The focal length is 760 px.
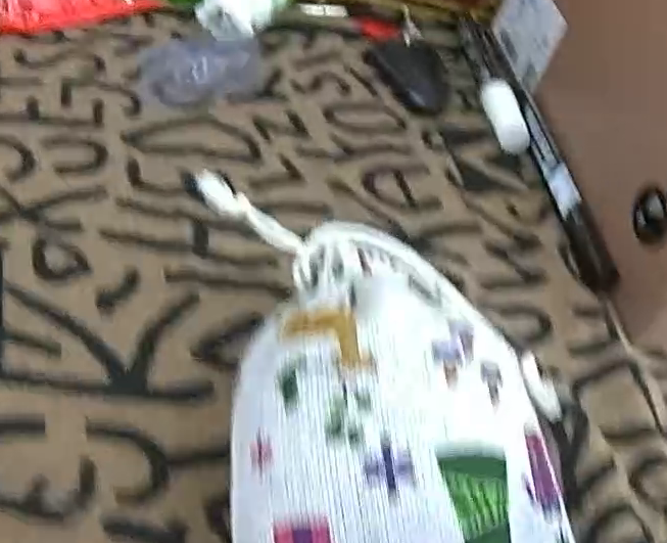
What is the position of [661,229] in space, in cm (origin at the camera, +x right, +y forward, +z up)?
(13.4, 29.5, 2.0)

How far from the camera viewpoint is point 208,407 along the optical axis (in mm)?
221

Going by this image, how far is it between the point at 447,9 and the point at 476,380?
0.364m

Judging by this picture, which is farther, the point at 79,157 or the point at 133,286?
the point at 79,157

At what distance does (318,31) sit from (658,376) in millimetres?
259

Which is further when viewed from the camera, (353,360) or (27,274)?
(27,274)

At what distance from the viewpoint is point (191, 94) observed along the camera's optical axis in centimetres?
33.5

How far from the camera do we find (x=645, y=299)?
300mm

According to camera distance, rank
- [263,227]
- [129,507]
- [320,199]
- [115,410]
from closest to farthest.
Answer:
[129,507]
[115,410]
[263,227]
[320,199]

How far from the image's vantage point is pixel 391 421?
158 mm

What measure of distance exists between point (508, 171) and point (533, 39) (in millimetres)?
100

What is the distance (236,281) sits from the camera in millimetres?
261

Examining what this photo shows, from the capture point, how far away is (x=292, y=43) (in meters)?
0.398

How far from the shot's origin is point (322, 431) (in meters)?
0.159

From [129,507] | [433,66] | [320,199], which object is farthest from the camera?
[433,66]

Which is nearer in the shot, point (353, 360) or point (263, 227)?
point (353, 360)

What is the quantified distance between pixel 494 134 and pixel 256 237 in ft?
0.548

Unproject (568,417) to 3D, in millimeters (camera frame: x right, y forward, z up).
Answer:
(83, 259, -51)

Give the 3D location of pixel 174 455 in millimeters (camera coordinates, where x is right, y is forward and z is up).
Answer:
(-45, 207, -51)

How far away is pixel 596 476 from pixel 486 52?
27.1 centimetres

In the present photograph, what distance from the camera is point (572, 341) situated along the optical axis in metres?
0.292

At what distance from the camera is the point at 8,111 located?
29.4cm

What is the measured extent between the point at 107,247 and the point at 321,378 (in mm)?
123
